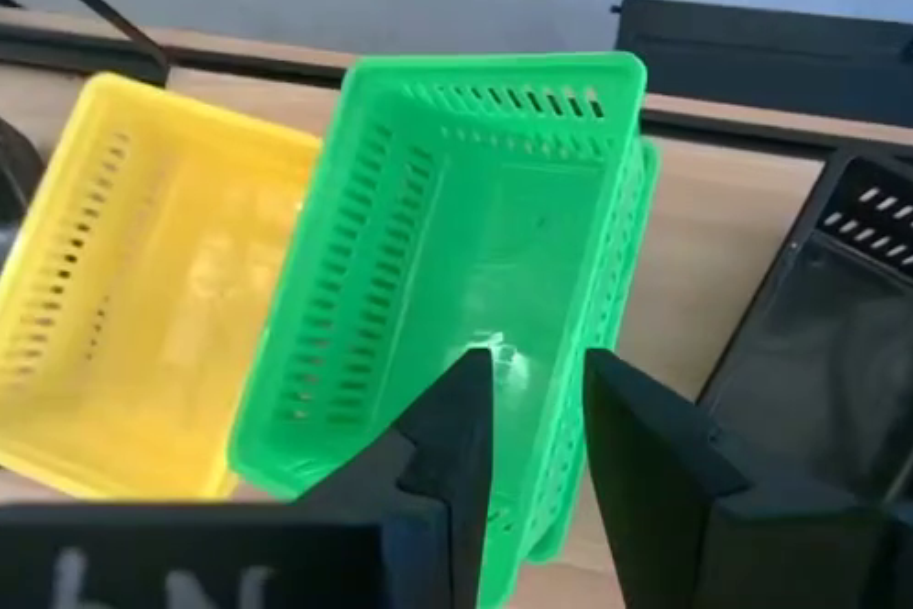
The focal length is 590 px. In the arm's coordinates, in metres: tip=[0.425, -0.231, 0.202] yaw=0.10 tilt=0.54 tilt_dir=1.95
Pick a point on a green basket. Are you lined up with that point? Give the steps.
Green basket: pixel (472, 263)
Where the gripper would land: (556, 377)
Offset right in the image: about -0.040 m
Offset up in the image: about 0.050 m
Image right, in the arm's axes = (cos(yaw), sin(yaw)) = (cos(0.10), sin(0.10)) = (0.995, 0.100)
Image up, in the arm's axes = (-sin(yaw), cos(yaw)) = (-0.100, 0.995)
Move = offset right * image right + offset up * image up = -0.040 * (0.995, 0.100) + 0.050 * (-0.100, 0.995) = (-0.045, 0.046) m
New position = tip + move = (0.425, -0.231) + (-0.045, 0.046) = (0.380, -0.185) m
Length of the move = sqrt((-0.045)^2 + 0.046^2) = 0.064 m
Lined up (within 0.02 m)? 0.064 >= 0.02, so no
